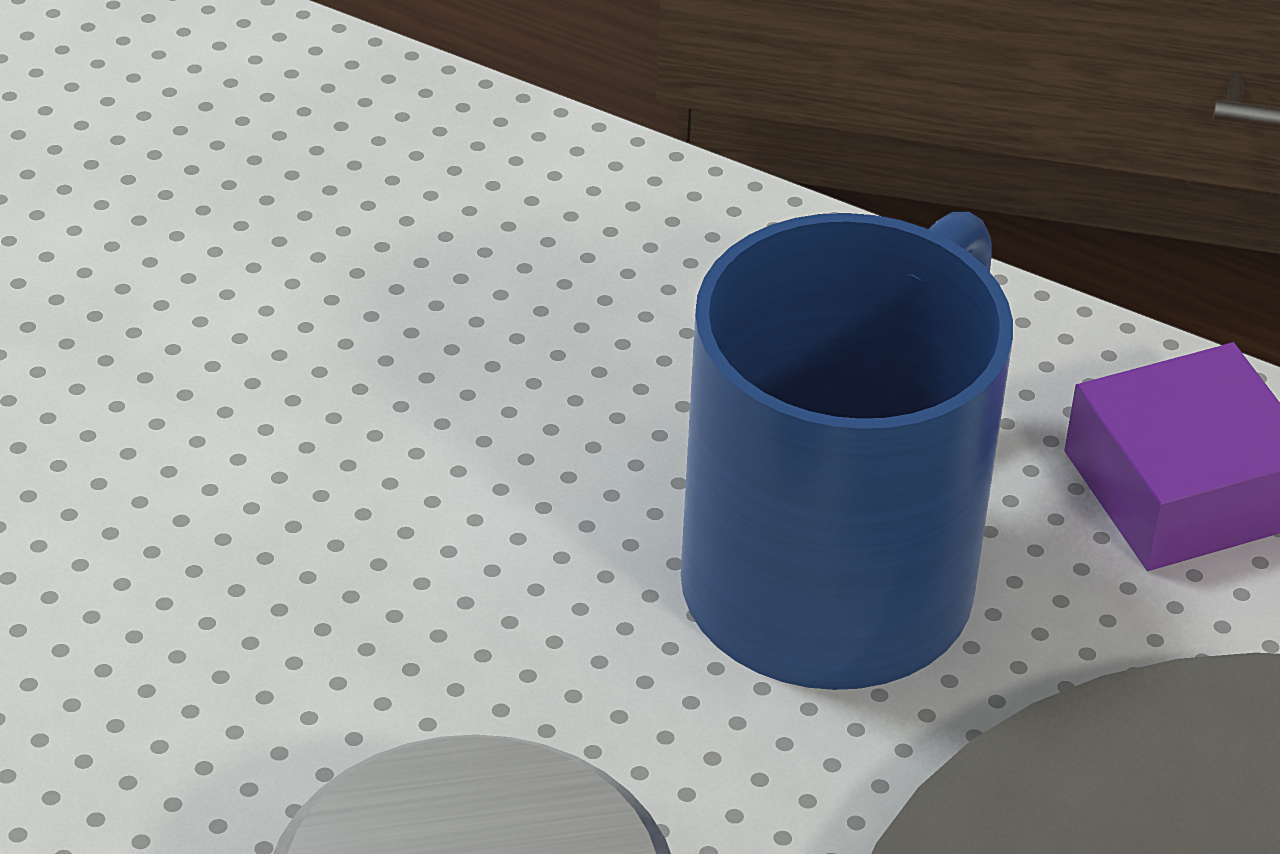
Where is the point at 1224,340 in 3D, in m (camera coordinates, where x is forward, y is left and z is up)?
(1.999, -0.357, 0.053)

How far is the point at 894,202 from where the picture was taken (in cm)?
208.2

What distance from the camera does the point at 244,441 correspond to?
80.4 centimetres

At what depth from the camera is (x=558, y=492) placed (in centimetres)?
79.5

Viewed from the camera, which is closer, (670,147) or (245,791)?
(245,791)

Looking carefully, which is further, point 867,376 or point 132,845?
point 867,376

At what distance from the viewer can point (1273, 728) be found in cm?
73.2

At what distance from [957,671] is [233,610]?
169 mm

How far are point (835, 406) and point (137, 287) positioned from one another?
0.189m

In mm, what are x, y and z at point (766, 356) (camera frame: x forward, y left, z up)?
(764, -29, 16)

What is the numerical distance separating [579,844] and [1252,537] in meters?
0.205

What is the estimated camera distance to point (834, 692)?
75.2cm

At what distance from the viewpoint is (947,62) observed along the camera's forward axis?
1816mm

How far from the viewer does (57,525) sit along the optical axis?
2.566 ft

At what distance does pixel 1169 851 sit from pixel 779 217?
0.228 m

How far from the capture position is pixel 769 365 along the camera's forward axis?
76.7 cm

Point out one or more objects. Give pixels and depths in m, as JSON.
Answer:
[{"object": "block", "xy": [1181, 454], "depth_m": 0.777}]

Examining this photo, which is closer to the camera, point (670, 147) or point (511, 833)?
point (511, 833)
